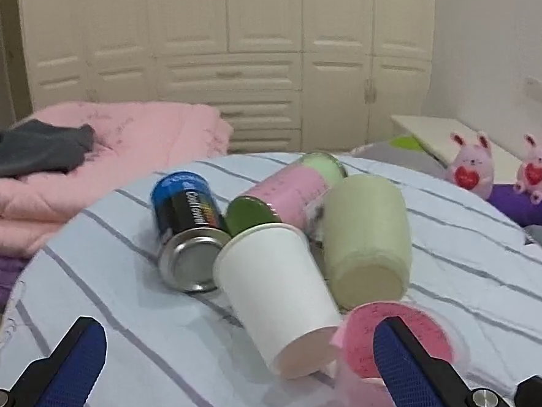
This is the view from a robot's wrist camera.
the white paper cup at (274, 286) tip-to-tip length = 10 cm
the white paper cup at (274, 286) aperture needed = 6 cm
